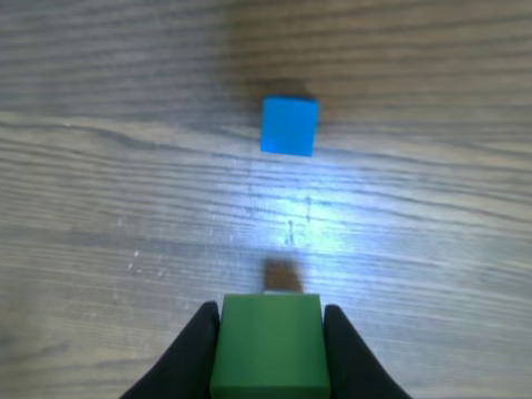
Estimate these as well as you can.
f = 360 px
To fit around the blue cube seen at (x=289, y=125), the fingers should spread 0.027 metres.
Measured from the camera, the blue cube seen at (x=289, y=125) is 0.177 metres away.
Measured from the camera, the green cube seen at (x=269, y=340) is 0.078 metres away.
